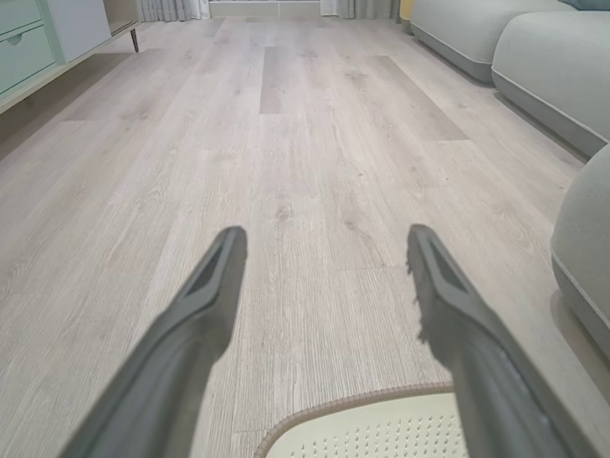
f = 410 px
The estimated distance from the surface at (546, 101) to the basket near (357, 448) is 1.31 m.
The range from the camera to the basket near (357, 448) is 0.49 m.
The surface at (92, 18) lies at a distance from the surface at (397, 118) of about 1.36 m.
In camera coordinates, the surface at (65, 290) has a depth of 0.83 m.
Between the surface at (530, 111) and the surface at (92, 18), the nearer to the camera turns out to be the surface at (530, 111).
